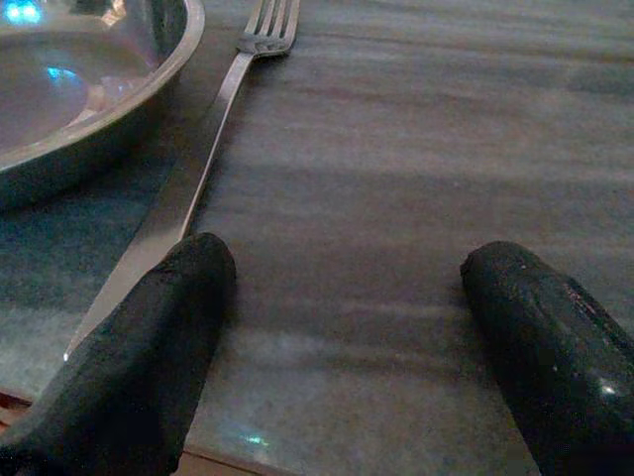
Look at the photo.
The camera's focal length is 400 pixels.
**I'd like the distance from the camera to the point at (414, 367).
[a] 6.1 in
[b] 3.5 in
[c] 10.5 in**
[b] 3.5 in

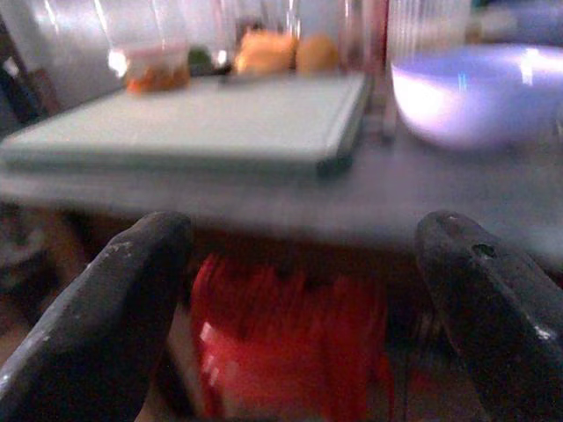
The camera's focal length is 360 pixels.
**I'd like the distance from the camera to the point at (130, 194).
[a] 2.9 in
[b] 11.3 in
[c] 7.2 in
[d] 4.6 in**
[b] 11.3 in

